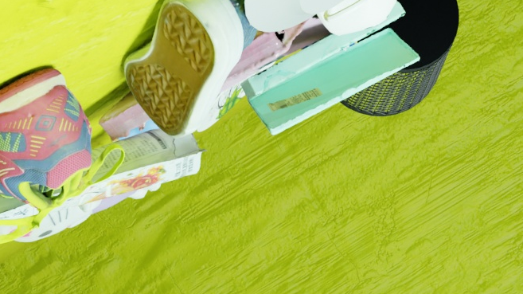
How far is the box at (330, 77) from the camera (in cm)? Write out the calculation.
Opposite edges: (245, 95), (404, 13)
Real size ≈ 19.3 cm
Apparent size = √((404 - 245)² + (95 - 13)²) = 179 px
Focal length ≈ 730 px
Depth = focal length · real size / apparent size = 730 · 19.3 / 179 = 78.7 cm
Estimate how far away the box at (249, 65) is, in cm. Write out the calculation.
Opposite edges: (104, 132), (327, 34)
Real size ≈ 25.8 cm
Apparent size = √((327 - 104)² + (132 - 34)²) = 244 px
Depth = focal length · real size / apparent size = 730 · 25.8 / 244 = 77.2 cm
